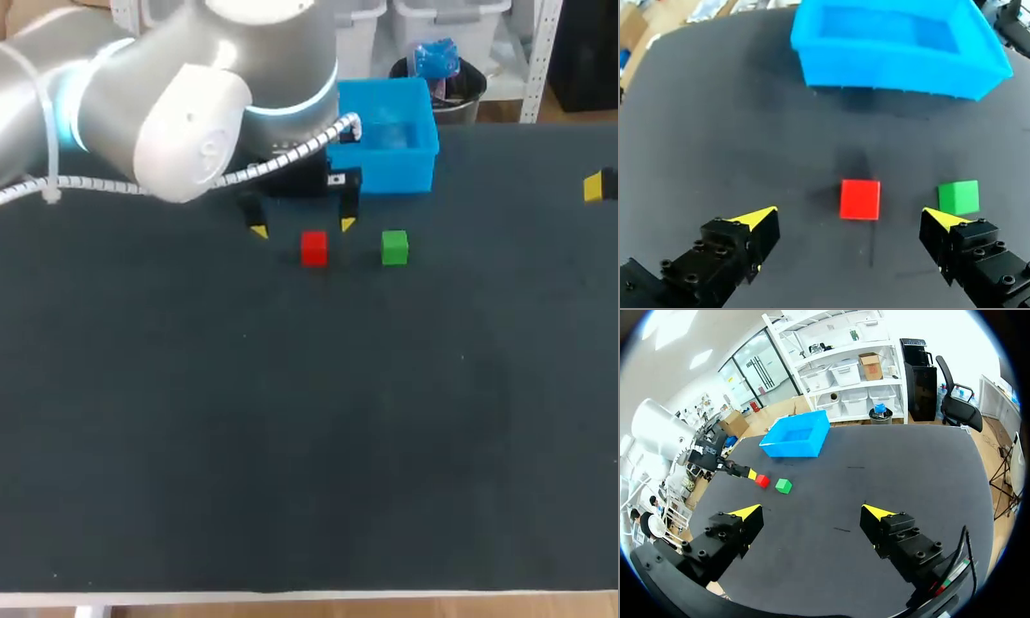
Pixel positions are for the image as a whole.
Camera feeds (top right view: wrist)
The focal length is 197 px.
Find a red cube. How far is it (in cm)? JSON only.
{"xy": [860, 199], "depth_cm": 14.5}
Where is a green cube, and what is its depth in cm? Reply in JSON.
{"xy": [959, 197], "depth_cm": 15.0}
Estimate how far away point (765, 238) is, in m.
0.085
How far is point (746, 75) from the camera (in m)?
0.204
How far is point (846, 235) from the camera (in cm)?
16.0
